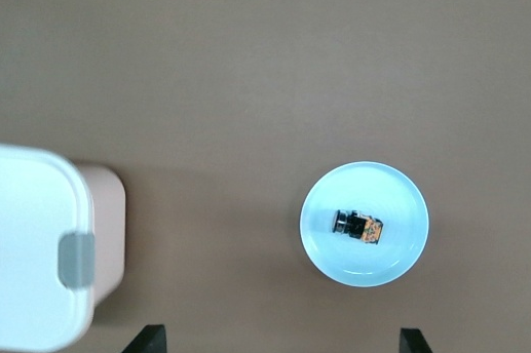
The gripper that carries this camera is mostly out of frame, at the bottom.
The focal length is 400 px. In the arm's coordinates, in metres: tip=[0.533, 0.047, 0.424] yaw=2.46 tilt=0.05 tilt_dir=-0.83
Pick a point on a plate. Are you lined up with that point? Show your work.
Plate: pixel (373, 189)
Spot straight below the gripper: (316, 203)
Offset right in the picture ≈ 0.082 m
Offset up in the picture ≈ 0.019 m
Picture right, in the arm's axes = (cos(yaw), sin(yaw)) = (cos(2.46), sin(2.46)) = (-0.777, 0.630)
Picture up, in the arm's axes = (-sin(yaw), cos(yaw)) = (-0.630, -0.777)
Move = offset right × picture right + offset up × picture up = 0.082 × (-0.777, 0.630) + 0.019 × (-0.630, -0.777) = (-0.076, 0.037) m
New position = tip + move = (0.533, 0.047) + (-0.076, 0.037) = (0.457, 0.084) m
Length of the move = √((-0.076)² + 0.037²) = 0.085 m
Lined up (within 0.02 m)? 0.085 ≥ 0.02, so no
